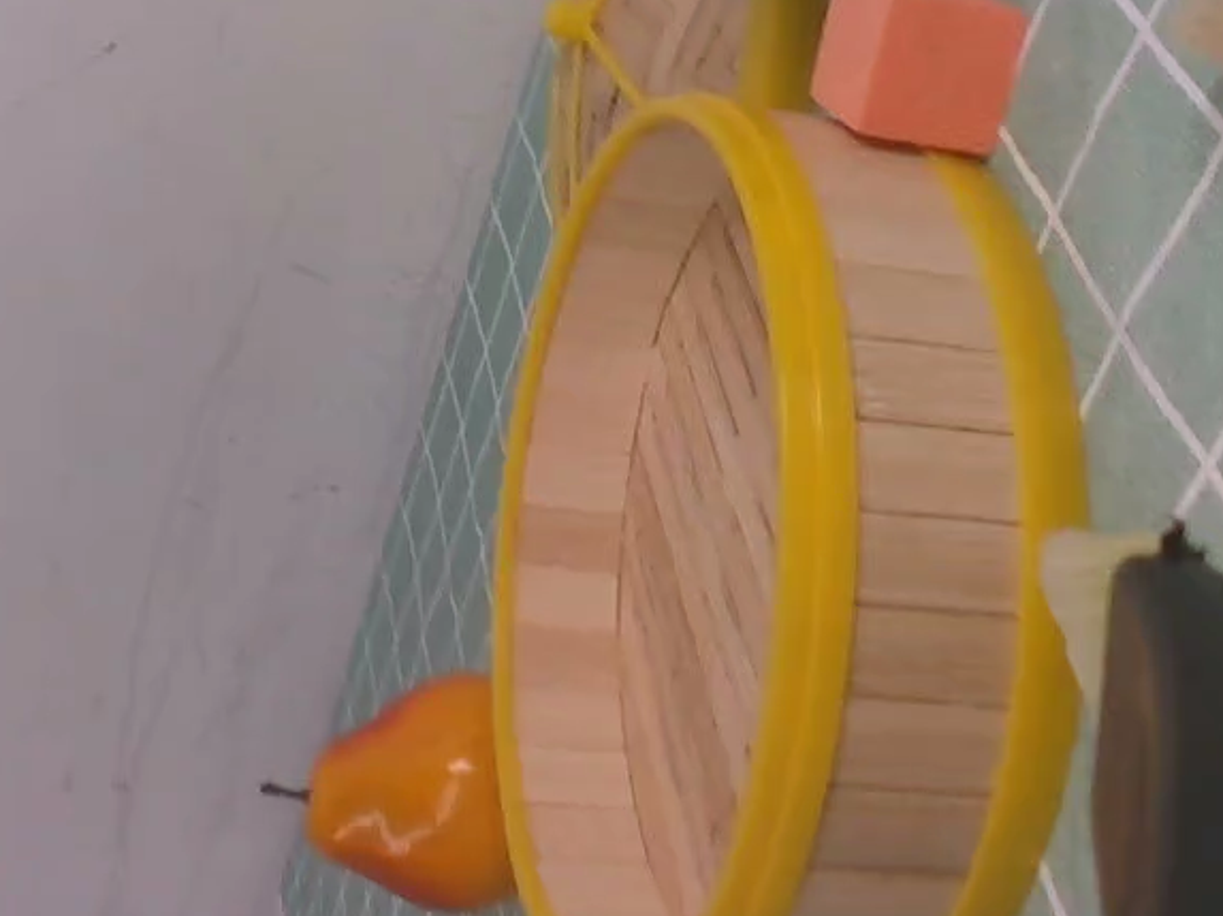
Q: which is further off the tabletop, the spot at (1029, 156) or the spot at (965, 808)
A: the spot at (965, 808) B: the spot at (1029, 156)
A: A
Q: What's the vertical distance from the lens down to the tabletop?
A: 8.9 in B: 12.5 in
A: A
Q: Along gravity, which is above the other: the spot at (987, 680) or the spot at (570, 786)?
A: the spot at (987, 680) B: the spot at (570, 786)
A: B
